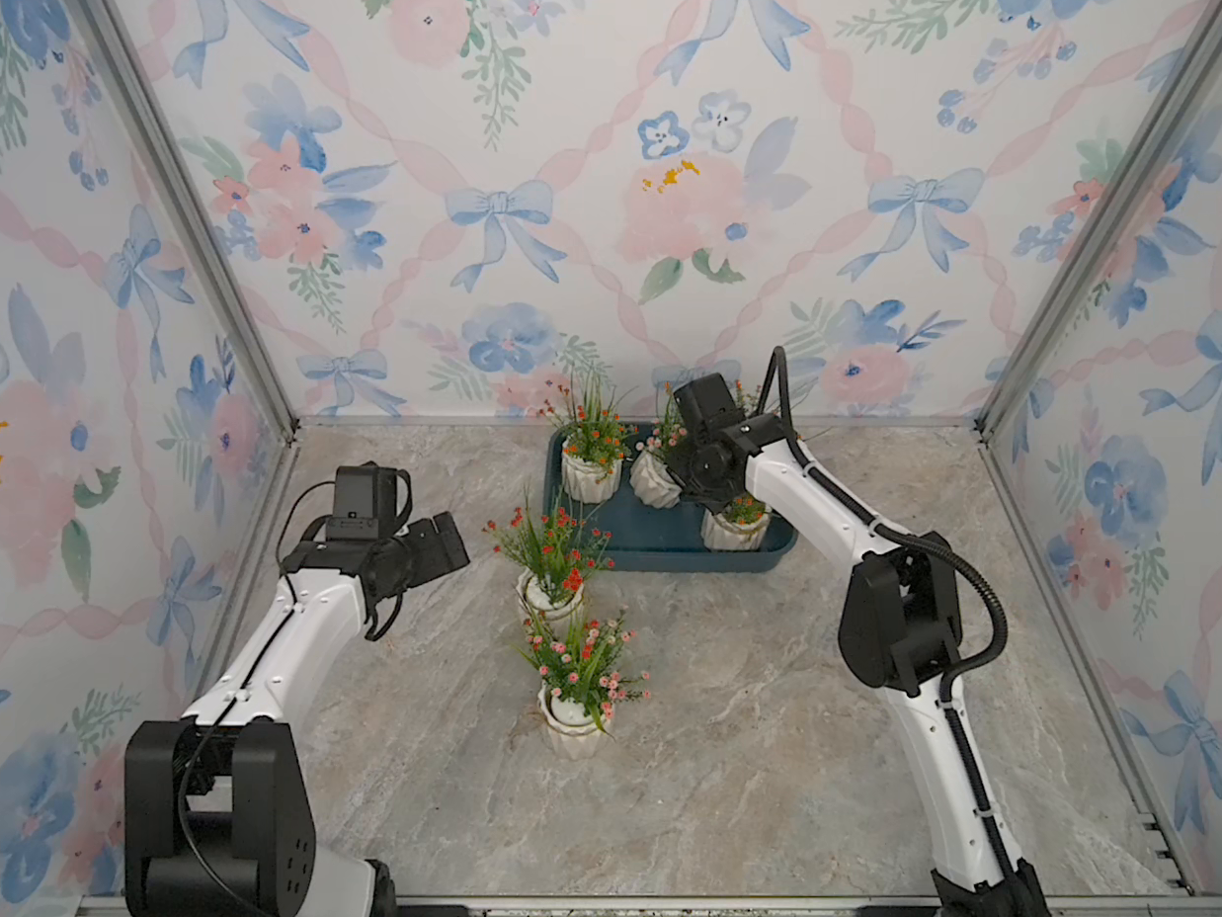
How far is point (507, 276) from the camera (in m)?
1.062
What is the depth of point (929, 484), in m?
1.161
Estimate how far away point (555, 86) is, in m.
0.869
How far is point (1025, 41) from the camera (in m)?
0.831
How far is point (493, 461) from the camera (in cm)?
118.5
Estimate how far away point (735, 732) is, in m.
0.908
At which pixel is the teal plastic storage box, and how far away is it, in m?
(628, 481), 1.096 m
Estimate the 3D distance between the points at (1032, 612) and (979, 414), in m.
0.394
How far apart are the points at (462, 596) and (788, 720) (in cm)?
45.9
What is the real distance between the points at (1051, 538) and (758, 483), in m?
0.640
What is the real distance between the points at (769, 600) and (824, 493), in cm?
34.4
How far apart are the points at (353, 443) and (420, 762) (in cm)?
55.7
